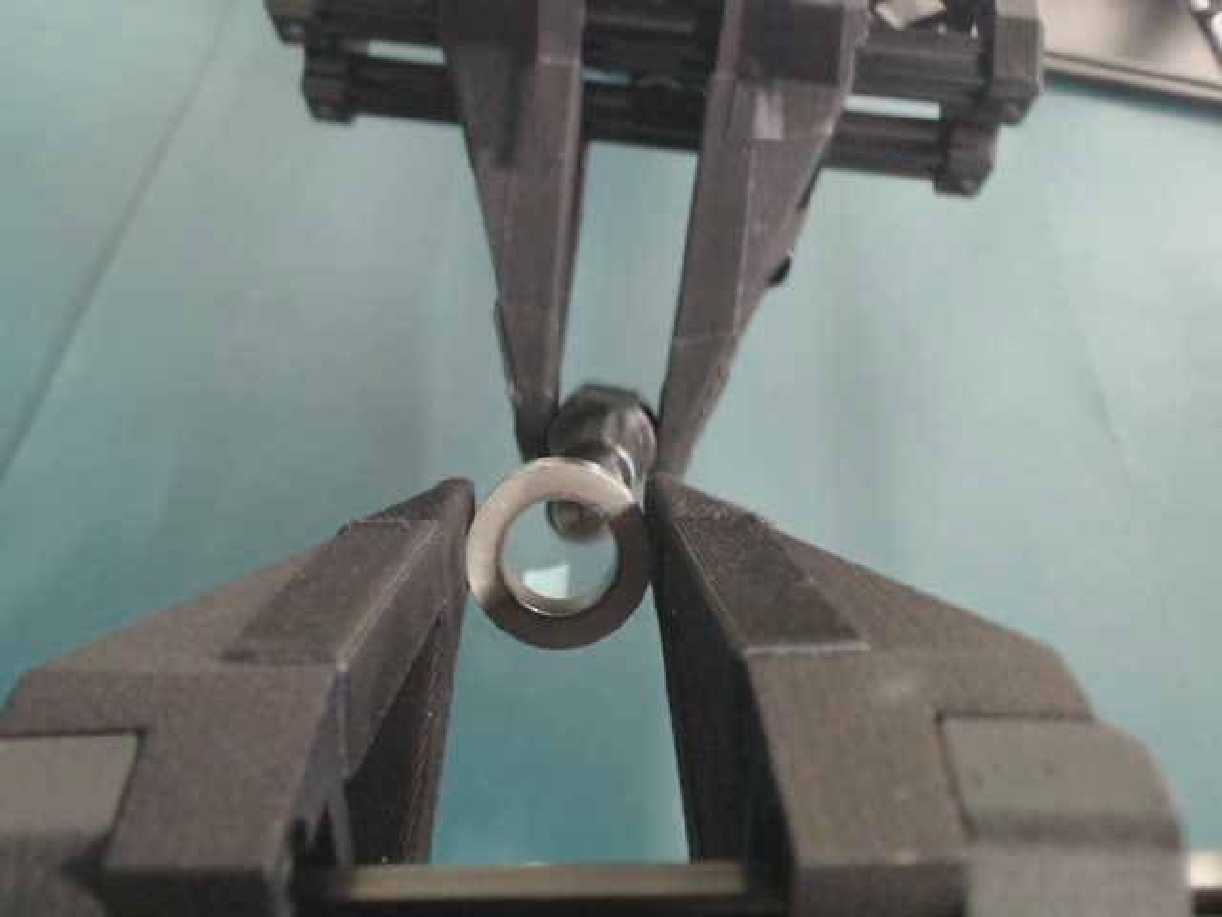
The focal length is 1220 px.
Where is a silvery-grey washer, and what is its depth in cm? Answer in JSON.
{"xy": [537, 619], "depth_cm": 15.7}
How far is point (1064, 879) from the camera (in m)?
0.065
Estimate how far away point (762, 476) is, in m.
0.363
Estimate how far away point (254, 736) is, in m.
0.076
